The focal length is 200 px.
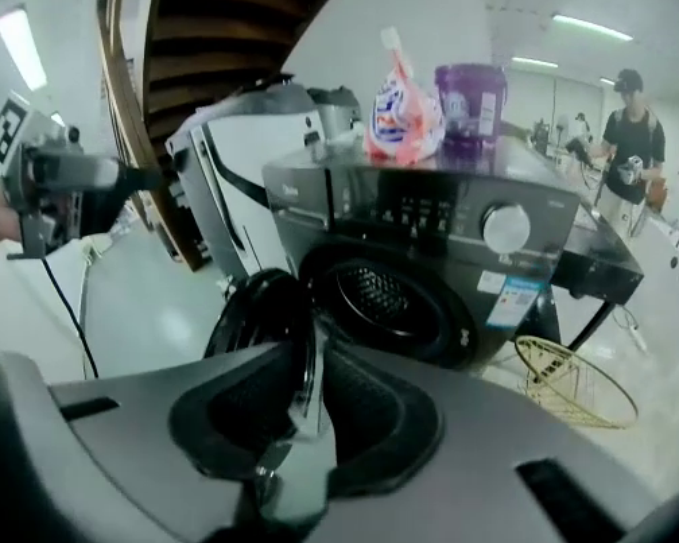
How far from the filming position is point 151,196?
3.383 feet

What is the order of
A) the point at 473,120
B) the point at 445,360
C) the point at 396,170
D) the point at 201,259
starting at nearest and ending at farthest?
the point at 396,170, the point at 473,120, the point at 445,360, the point at 201,259

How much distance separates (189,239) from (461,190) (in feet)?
5.930

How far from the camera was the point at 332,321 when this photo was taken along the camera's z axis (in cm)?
60.6

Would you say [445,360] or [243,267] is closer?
[445,360]

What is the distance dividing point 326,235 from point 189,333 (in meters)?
1.235

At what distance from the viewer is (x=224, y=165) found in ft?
1.982

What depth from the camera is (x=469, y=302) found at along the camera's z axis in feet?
1.103

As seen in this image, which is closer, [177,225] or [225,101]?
[225,101]

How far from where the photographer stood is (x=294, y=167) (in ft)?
1.160

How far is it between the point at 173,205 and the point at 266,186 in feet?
4.407

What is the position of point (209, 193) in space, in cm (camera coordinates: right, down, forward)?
(-53.7, -31.9, 70.2)

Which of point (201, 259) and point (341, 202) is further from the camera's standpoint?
point (201, 259)

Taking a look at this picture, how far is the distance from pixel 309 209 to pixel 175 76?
1.454 meters

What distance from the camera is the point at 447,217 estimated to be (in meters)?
0.272

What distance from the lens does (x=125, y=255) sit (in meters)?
1.925

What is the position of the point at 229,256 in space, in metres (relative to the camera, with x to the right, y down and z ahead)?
(-0.548, -0.066, 0.929)

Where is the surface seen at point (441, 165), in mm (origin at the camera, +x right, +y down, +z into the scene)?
(149, -146, 257)

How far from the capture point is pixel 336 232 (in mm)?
397

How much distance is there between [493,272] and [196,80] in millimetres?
1943

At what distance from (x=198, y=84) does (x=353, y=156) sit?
5.521 ft

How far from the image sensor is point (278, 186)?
40.8cm

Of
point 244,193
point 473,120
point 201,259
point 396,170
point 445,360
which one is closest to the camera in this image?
point 396,170
